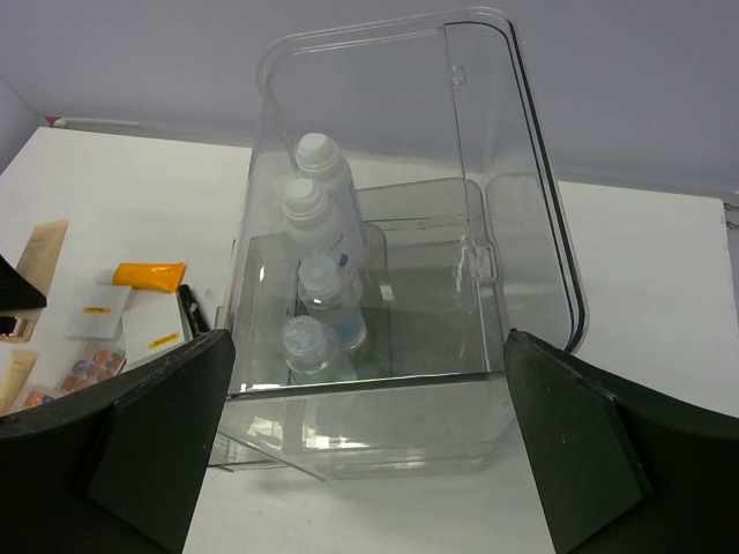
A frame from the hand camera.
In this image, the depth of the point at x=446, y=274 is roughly 516 millimeters.
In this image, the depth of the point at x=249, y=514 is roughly 460 millimeters.
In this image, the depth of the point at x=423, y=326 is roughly 513 millimeters.
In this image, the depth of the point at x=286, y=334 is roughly 306 millimeters.
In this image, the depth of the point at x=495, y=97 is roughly 293 millimeters.
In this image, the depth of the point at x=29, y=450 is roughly 62 millimeters.
